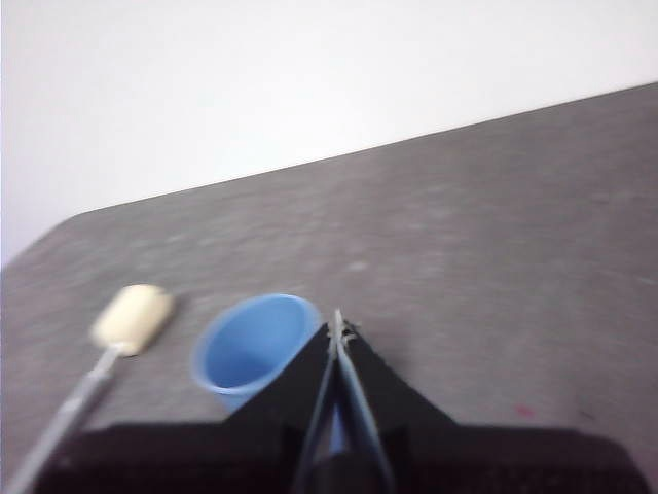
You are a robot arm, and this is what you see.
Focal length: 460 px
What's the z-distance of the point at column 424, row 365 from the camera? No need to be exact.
roughly 37 cm
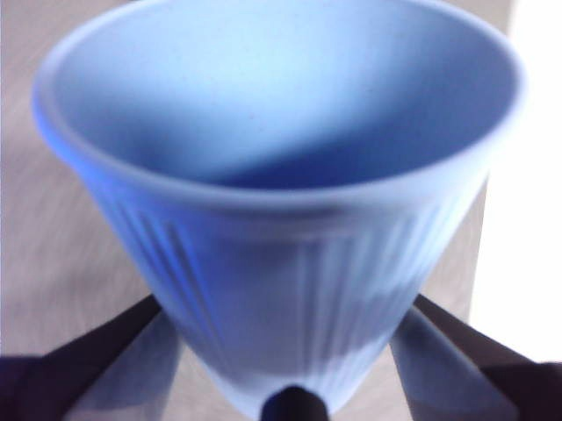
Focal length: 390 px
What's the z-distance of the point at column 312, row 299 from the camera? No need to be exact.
roughly 6 cm
